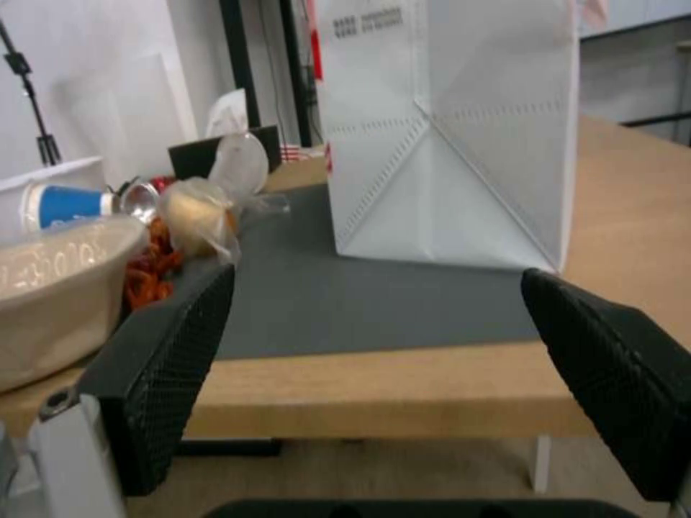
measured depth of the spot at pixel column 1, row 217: 54.0 centimeters.
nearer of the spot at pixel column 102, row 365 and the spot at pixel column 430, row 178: The spot at pixel column 102, row 365.
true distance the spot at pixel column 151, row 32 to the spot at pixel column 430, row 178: 80.5 centimeters.
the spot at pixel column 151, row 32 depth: 79.4 centimeters.
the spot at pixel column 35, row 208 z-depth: 52.8 centimeters.
